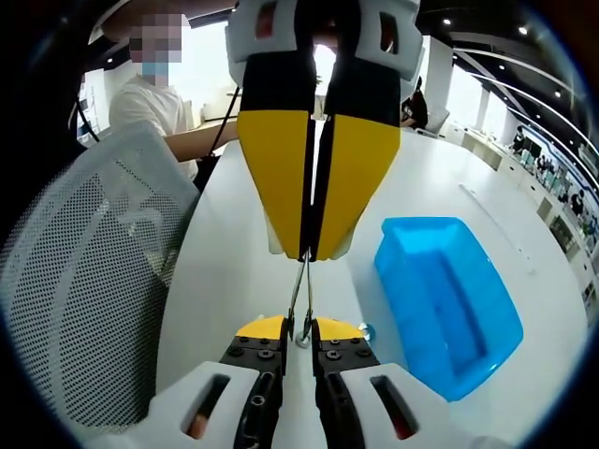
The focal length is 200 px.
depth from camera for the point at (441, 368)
8.1 cm
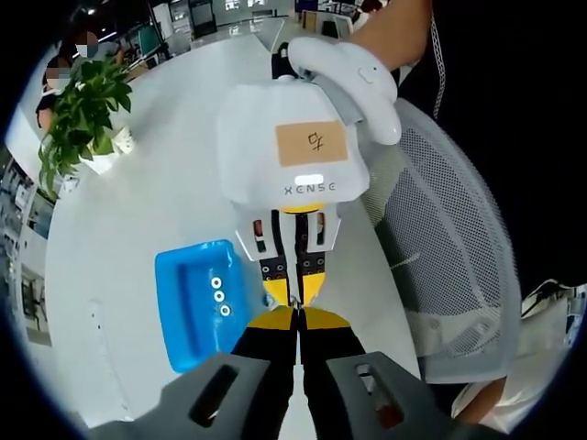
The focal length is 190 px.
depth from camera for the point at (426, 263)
24.2 cm
